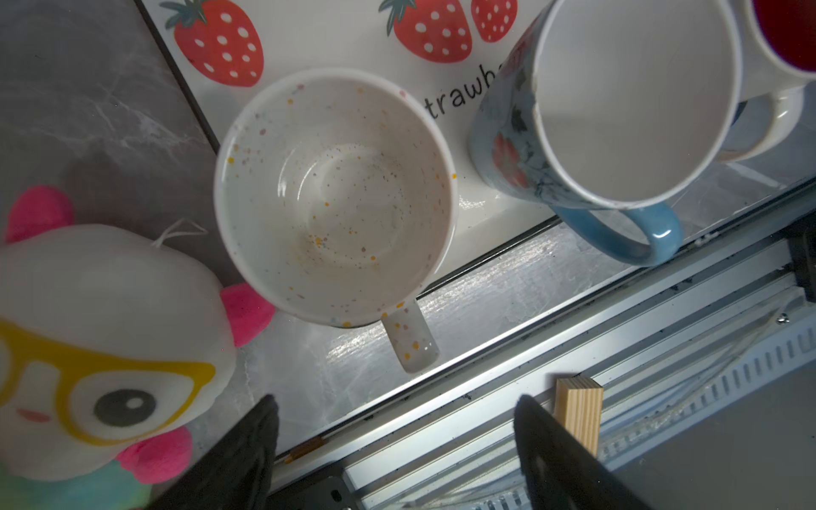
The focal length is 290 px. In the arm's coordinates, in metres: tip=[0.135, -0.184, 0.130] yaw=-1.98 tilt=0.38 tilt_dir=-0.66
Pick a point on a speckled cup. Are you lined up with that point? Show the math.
Speckled cup: pixel (338, 199)
Where the gripper would land: (379, 306)
Gap right in the picture ≈ -0.027 m
Gap up in the picture ≈ 0.073 m
Picture right, in the arm's axes = (cos(yaw), sin(yaw)) = (cos(-1.98), sin(-1.98)) = (-0.398, -0.917)
Picture up, in the arm's axes = (-sin(yaw), cos(yaw)) = (0.917, -0.398)
Move = gap right × picture right + gap up × picture up = -0.027 × (-0.398, -0.917) + 0.073 × (0.917, -0.398) = (0.078, -0.004) m
New position = tip + move = (0.135, -0.184) + (0.078, -0.004) = (0.213, -0.188) m
Distance to move = √(0.078² + (-0.004)²) = 0.078 m
Lined up (within 0.02 m)? 0.078 ≥ 0.02, so no
